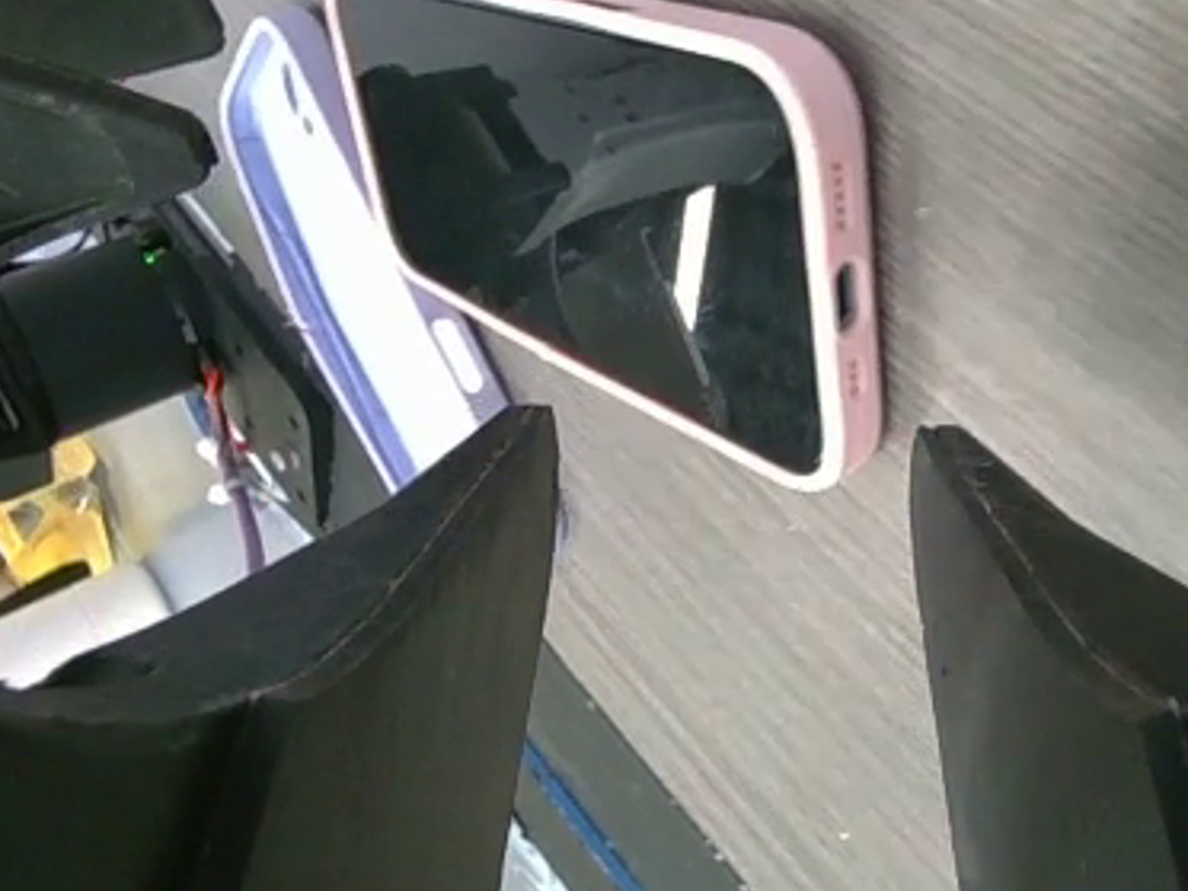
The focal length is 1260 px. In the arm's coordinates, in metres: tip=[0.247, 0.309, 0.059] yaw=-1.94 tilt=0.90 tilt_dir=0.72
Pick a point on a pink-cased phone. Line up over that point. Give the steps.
Pink-cased phone: pixel (799, 71)
Where the gripper would land: (975, 320)
Offset right in the image ≈ -0.027 m
Offset up in the image ≈ 0.031 m
Image right, in the arm's axes = (cos(yaw), sin(yaw)) = (cos(-1.94), sin(-1.94)) = (-0.361, -0.933)
Image up, in the arm's axes = (-sin(yaw), cos(yaw)) = (0.933, -0.361)
Move = offset right · image right + offset up · image up = -0.027 · (-0.361, -0.933) + 0.031 · (0.933, -0.361) = (0.039, 0.014) m
Target = tip + move = (0.247, 0.309) + (0.039, 0.014) = (0.286, 0.323) m
Length of the move = √(0.039² + 0.014²) = 0.041 m
Lined up before the move (within 0.02 m)? 0.041 ≥ 0.02, so no
